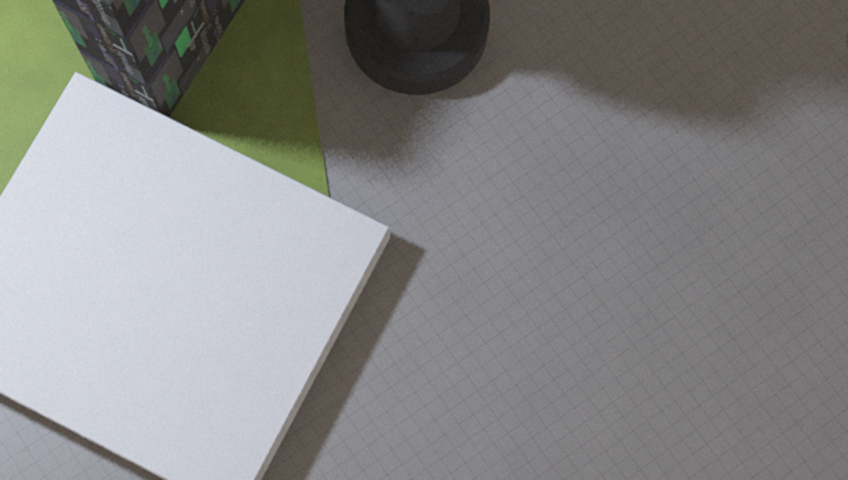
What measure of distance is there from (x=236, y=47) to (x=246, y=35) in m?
0.012

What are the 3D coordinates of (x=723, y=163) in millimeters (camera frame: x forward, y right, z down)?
(1163, 218, -56)

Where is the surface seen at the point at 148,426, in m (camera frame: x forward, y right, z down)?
(1.076, -0.186, 0.126)

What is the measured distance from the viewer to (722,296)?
1.137 metres

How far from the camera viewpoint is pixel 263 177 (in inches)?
44.15

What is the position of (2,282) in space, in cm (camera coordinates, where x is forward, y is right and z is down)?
(110.0, -29.1, 2.9)

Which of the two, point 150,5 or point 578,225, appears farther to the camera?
point 578,225

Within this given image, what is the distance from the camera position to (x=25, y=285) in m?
1.100

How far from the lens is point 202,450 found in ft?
3.518

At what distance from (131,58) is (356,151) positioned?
0.196 meters

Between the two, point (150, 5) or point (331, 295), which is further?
point (331, 295)

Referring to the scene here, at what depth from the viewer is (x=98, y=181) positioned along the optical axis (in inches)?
44.06

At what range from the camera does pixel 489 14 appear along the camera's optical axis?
3.794ft

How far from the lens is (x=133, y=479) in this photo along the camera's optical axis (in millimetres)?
1100

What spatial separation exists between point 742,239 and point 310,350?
32.2 centimetres

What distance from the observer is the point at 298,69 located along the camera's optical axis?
117.5 cm

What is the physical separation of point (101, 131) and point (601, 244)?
1.199ft

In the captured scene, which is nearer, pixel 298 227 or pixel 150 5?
pixel 150 5

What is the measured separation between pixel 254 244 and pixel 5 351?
0.184 meters

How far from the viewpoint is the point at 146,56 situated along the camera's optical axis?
1052 millimetres

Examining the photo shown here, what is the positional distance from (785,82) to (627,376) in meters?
0.253
